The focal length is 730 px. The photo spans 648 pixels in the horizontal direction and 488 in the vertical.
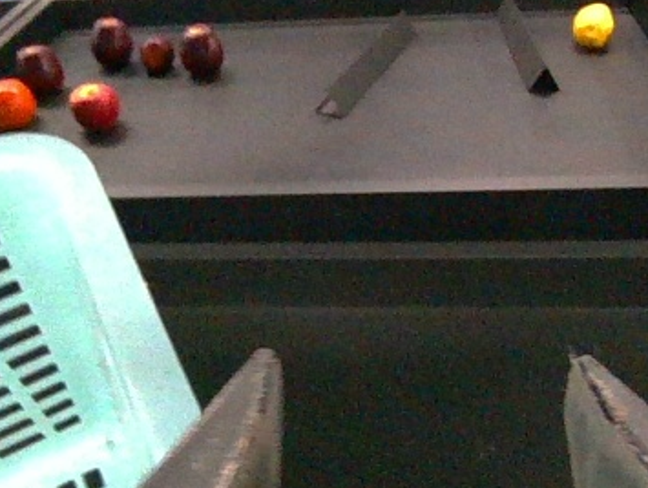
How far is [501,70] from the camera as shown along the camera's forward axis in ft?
3.89

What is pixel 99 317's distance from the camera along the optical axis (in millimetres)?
242

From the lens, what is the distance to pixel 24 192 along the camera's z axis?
29.2 cm

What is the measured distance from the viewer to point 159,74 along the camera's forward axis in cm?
128.1

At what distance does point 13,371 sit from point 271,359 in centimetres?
29.6

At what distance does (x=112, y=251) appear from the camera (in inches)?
10.16

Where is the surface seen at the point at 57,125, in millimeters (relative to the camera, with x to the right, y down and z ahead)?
(-420, -188, 1161)

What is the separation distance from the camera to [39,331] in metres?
0.35

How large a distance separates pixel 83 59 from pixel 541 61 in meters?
0.83

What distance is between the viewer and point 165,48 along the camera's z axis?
1278mm

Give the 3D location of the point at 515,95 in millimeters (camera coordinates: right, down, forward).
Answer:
(298, -230, 1110)

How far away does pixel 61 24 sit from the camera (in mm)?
1461

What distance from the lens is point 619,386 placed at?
0.09m

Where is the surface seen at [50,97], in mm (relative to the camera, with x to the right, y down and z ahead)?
(-463, -248, 1245)

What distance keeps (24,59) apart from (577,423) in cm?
128.9

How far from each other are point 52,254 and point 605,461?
0.28 metres

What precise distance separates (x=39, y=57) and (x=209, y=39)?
283 mm
